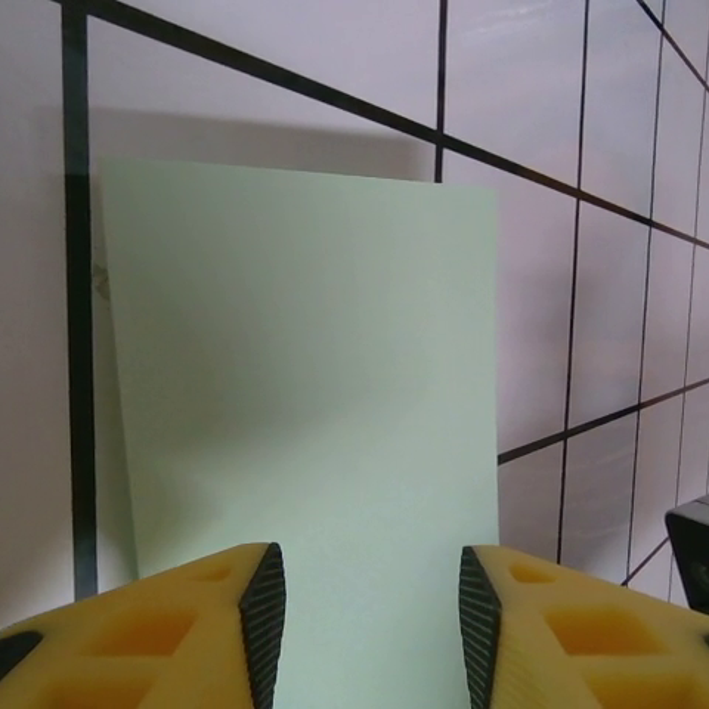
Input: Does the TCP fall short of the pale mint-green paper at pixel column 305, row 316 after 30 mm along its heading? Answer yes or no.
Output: Yes
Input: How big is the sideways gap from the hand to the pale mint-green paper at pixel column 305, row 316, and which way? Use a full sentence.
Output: The arm's lateral step to align the jaws with the pale mint-green paper at pixel column 305, row 316 is 0.013 m left.
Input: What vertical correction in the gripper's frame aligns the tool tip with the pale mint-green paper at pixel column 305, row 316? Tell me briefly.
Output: Move 0.027 m up.
